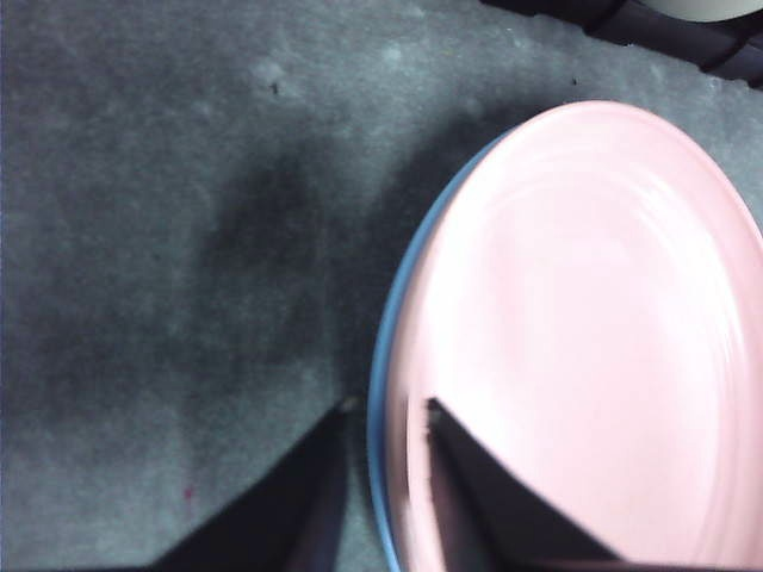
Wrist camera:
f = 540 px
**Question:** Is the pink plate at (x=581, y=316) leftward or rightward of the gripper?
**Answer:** Right!

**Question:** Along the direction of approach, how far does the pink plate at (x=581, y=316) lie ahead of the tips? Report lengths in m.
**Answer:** About 0.075 m.

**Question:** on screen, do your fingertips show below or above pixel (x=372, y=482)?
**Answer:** Above.

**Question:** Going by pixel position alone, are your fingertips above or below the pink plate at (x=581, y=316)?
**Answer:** Below.

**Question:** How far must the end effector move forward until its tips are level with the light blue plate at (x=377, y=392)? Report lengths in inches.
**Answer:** Roughly 0.4 in.

